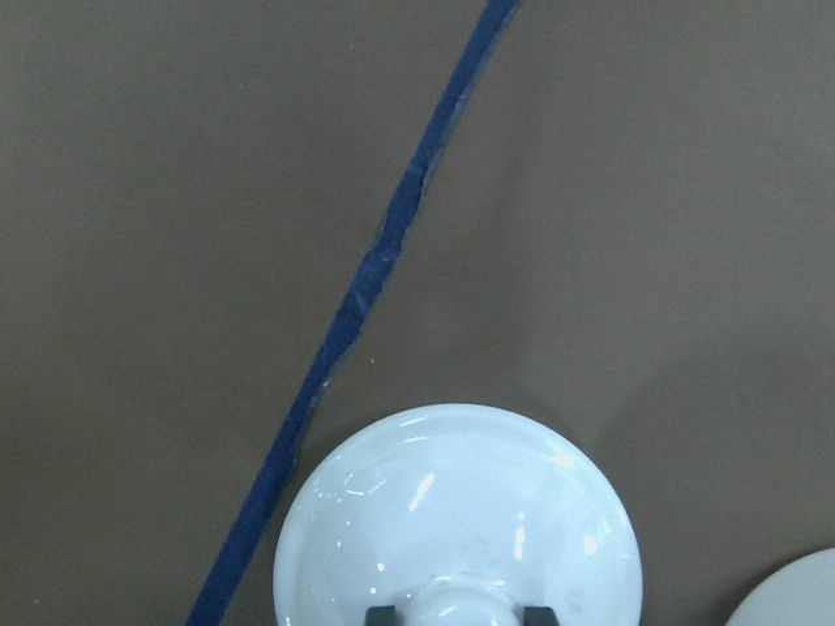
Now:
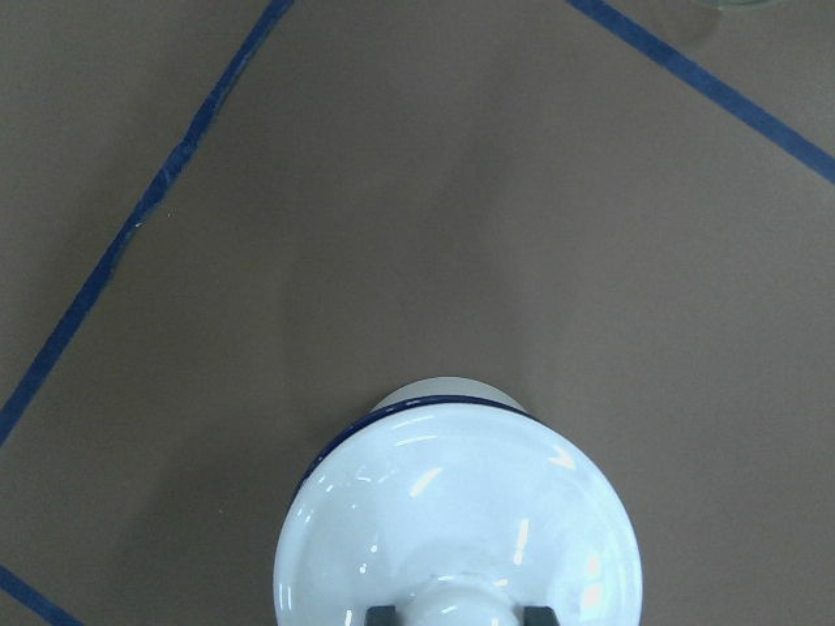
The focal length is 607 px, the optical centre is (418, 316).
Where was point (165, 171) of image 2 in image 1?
[356, 294]
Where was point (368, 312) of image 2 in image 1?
[710, 466]
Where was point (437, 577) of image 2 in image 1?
moved
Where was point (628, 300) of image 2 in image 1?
out of view
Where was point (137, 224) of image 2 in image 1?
[325, 383]
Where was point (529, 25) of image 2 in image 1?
out of view
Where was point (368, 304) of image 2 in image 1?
[709, 455]
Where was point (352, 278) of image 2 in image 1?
[679, 418]
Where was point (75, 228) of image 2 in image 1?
[227, 405]
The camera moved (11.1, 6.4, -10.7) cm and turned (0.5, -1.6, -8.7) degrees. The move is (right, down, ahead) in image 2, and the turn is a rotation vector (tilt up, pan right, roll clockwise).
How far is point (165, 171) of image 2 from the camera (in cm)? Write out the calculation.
Match in image 1: (356, 294)
Lens distortion: small
Without the rotation = (356, 294) rotated by (-0.5, 1.6, 8.7) degrees = (377, 292)
Disparity in x = 377 - 165 = 212 px
Pixels from centre = 377 - 418 = -41 px
Depth = (focal length * move right - pixels from centre * move ahead) / disparity = (607 * 11.1 - (-41) * (-10.7)) / 212 = (6737.7 - 438.7) / 212 = 6299 / 212 = 29.7 cm
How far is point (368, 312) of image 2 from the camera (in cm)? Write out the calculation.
Match in image 1: (710, 466)
Lens distortion: small
Without the rotation = (710, 466) rotated by (-0.5, 1.6, 8.7) degrees = (705, 518)
Disparity in x = 705 - 368 = 337 px
Pixels from centre = 705 - 418 = 287 px
Depth = (focal length * move right - pixels from centre * move ahead) / disparity = (607 * 11.1 - 287 * (-10.7)) / 337 = (6737.7 - (-3070.9)) / 337 = 9808.6 / 337 = 29.1 cm
